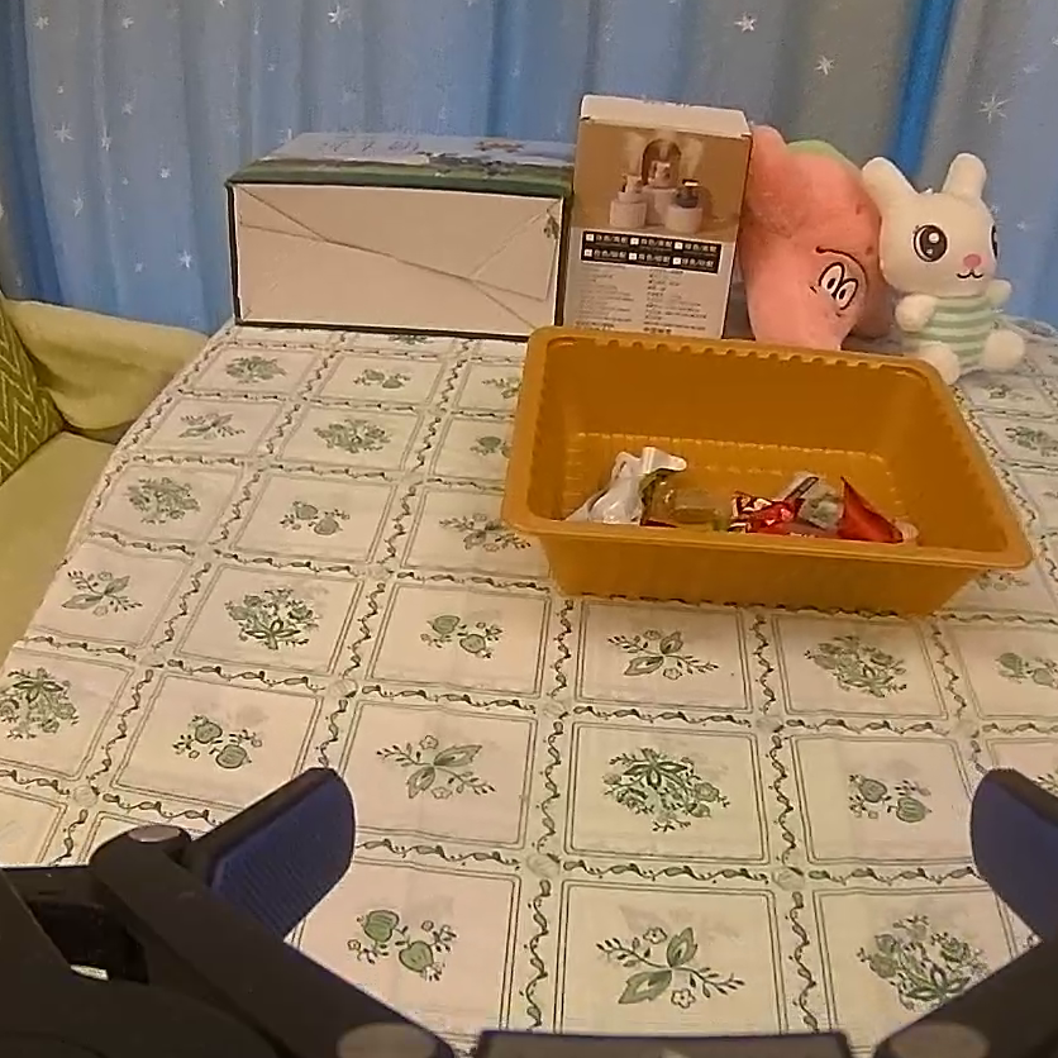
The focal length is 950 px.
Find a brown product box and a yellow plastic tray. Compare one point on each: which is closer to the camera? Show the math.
Brown product box: pixel (657, 208), depth ≈ 70.6 cm
Yellow plastic tray: pixel (754, 413), depth ≈ 62.6 cm
Comparison: 62.6 < 70.6
Answer: yellow plastic tray
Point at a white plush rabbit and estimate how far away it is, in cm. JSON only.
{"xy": [938, 242], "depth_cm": 70.8}
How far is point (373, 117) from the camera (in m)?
0.984
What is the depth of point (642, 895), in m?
0.359
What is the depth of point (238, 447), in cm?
57.2
